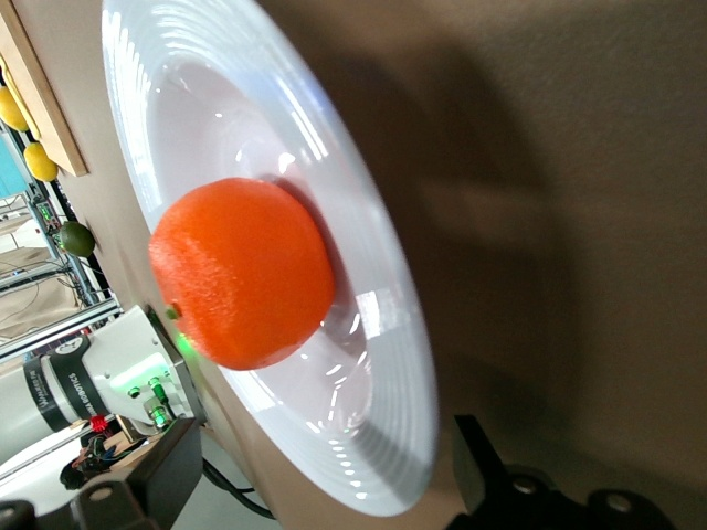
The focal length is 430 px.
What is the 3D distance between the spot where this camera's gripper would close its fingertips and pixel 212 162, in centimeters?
12.5

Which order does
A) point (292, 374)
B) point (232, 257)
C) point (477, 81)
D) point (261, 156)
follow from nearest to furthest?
point (477, 81), point (232, 257), point (261, 156), point (292, 374)

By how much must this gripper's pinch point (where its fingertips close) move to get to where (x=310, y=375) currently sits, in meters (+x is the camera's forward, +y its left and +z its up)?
(0.051, 0.012, 0.005)

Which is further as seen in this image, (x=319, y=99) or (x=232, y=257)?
(x=232, y=257)

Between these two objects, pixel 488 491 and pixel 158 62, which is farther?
pixel 158 62

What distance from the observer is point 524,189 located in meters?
0.098

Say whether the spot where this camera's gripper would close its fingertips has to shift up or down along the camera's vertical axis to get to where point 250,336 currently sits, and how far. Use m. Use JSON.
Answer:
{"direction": "up", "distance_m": 0.036}

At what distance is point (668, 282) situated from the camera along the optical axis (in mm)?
82

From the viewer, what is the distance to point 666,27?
0.068 metres

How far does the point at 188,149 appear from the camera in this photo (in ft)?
0.640

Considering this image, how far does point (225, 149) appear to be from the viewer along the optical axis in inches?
7.18

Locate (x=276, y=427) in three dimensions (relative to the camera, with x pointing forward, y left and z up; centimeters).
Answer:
(24.8, 4.6, -9.4)

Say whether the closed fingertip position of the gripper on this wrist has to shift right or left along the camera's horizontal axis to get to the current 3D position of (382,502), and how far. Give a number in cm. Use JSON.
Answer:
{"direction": "right", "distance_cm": 2.1}

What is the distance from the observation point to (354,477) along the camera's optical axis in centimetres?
18.2

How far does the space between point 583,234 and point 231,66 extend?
96mm

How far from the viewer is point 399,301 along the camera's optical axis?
0.331ft

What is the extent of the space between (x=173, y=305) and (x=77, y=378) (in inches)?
23.13

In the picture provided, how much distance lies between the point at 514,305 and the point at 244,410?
406mm

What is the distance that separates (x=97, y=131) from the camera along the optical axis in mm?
455

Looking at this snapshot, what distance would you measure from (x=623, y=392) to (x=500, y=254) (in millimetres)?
43

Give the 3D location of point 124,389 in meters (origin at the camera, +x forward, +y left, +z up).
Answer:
(0.643, 0.352, -0.186)

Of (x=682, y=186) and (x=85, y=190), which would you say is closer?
(x=682, y=186)

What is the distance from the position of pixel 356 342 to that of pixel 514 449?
0.229ft

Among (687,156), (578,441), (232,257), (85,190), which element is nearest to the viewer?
(687,156)

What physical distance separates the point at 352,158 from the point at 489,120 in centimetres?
3.4

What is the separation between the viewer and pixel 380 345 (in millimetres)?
119

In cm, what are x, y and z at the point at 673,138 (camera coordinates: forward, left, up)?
(7.3, -5.4, 2.2)
